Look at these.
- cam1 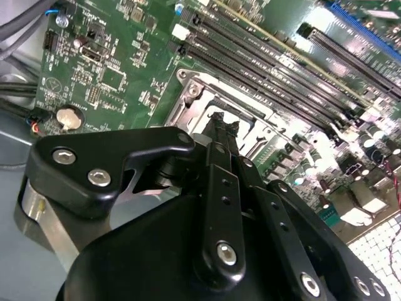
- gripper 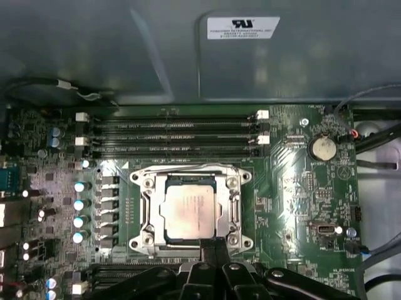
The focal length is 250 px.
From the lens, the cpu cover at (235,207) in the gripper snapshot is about 0.203 metres away.
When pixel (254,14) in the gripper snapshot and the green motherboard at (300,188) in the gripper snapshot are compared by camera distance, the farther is the green motherboard at (300,188) in the gripper snapshot.
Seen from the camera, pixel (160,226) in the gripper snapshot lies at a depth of 0.201 metres.
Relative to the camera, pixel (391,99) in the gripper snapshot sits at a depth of 0.211 metres.
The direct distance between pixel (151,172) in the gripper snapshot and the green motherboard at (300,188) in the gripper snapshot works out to 0.127 metres.
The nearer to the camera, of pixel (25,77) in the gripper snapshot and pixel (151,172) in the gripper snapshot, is pixel (25,77) in the gripper snapshot.
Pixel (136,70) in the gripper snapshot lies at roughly 0.155 metres from the camera.
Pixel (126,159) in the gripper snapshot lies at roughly 0.214 metres from the camera.
